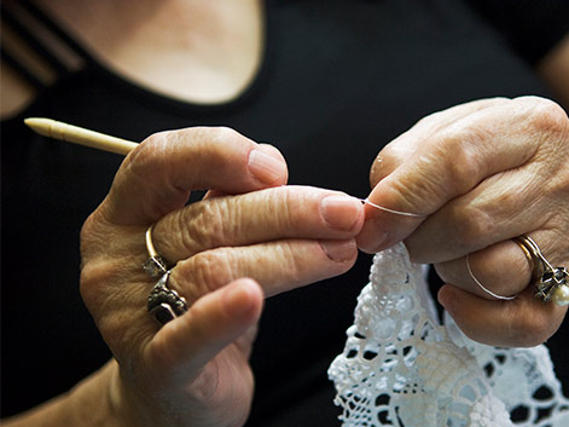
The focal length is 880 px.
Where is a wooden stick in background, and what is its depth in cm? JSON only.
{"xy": [79, 136], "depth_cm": 30.1}
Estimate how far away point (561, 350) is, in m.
0.396
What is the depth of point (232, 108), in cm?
37.5
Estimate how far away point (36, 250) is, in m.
0.360
